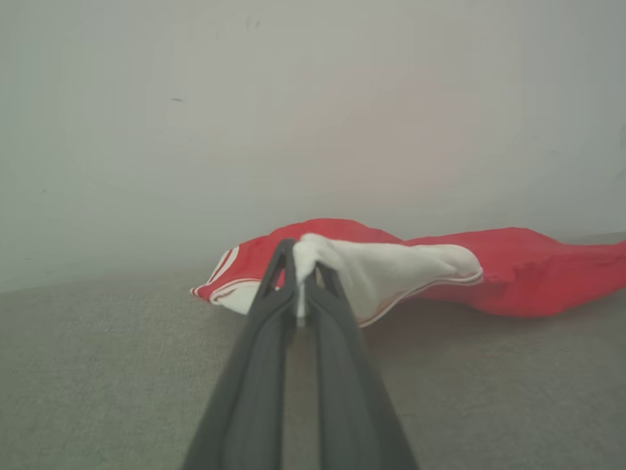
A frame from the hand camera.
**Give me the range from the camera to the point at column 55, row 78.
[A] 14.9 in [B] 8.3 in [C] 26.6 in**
A

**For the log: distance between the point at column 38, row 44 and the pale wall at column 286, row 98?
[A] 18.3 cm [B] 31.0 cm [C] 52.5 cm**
B

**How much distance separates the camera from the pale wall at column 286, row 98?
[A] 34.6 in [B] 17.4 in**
B

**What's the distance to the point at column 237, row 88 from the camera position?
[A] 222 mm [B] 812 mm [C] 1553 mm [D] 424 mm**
D

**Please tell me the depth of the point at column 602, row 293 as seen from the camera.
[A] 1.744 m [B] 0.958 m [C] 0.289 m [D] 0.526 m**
C

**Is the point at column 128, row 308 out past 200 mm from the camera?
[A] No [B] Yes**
B

